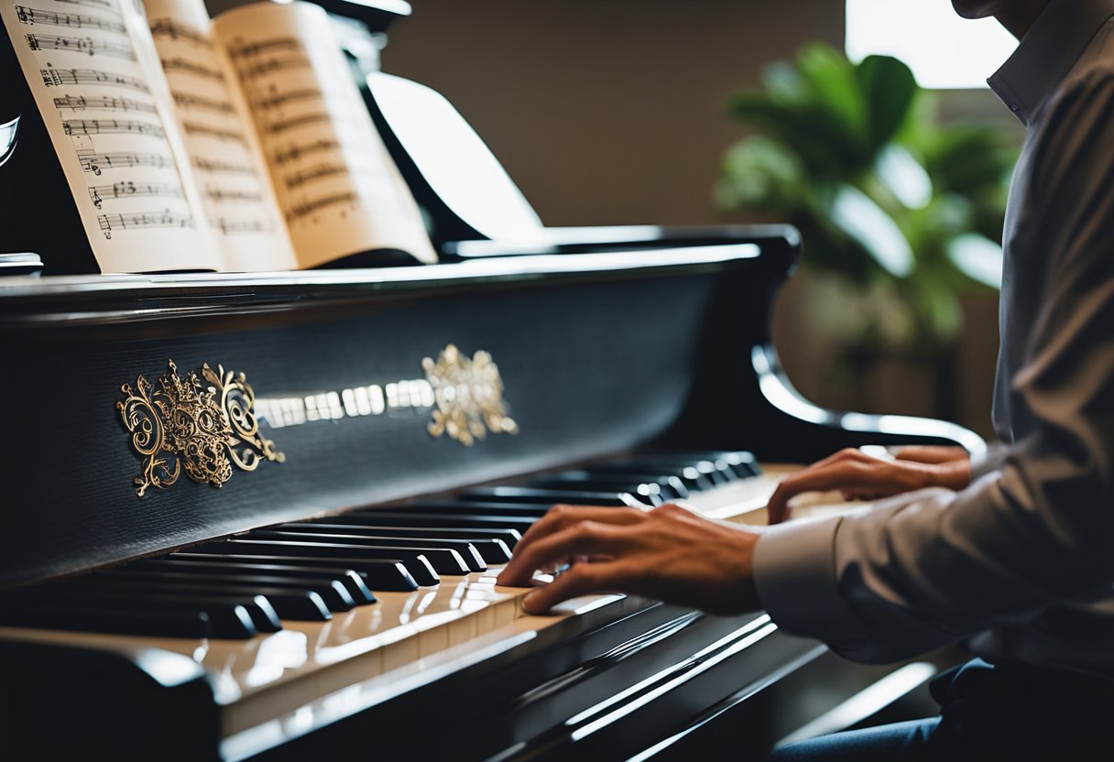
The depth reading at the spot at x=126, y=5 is 730 millimetres.
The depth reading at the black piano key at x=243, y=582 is 631 millimetres.
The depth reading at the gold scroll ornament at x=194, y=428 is 712 millimetres.
